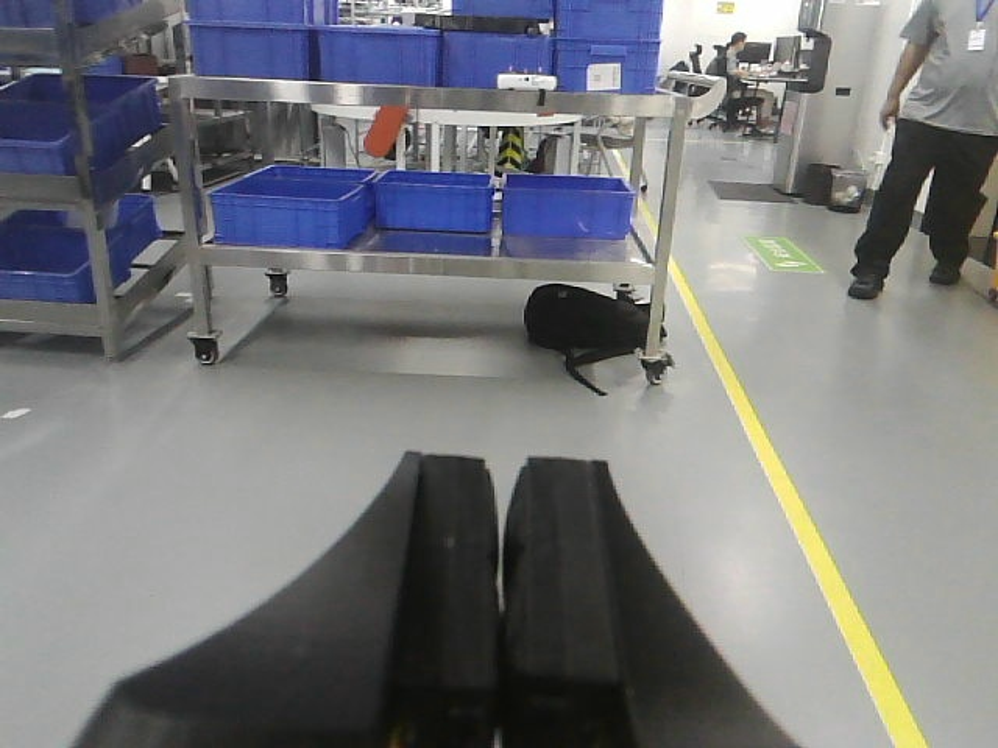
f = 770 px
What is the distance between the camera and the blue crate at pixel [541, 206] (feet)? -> 8.5 feet.
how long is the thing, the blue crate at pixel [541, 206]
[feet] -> 1.4 feet.
